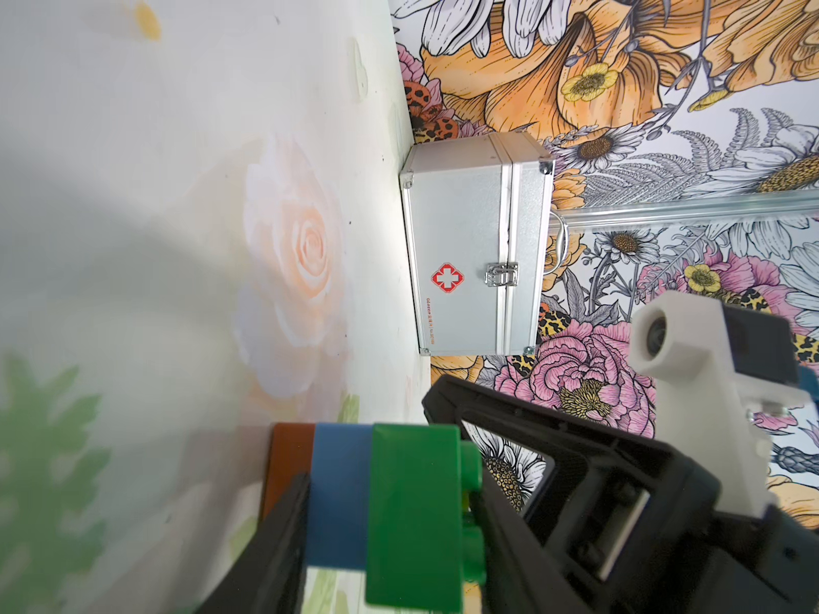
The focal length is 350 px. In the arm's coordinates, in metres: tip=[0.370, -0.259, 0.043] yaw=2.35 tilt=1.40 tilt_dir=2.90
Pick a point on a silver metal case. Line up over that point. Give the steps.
Silver metal case: pixel (478, 182)
Where the gripper would land: (259, 479)
Gap right in the picture ≈ 0.274 m
Gap up in the picture ≈ 0.185 m
Picture right, in the arm's axes = (cos(yaw), sin(yaw)) = (cos(2.35), sin(2.35)) = (-0.703, 0.711)
Picture up, in the arm's axes = (-sin(yaw), cos(yaw)) = (-0.711, -0.703)
Move = gap right × picture right + gap up × picture up = 0.274 × (-0.703, 0.711) + 0.185 × (-0.711, -0.703) = (-0.324, 0.065) m
New position = tip + move = (0.370, -0.259) + (-0.324, 0.065) = (0.046, -0.194) m
Distance to move = √((-0.324)² + 0.065²) = 0.330 m
Lined up before the move (within 0.02 m)? 0.330 ≥ 0.02, so no
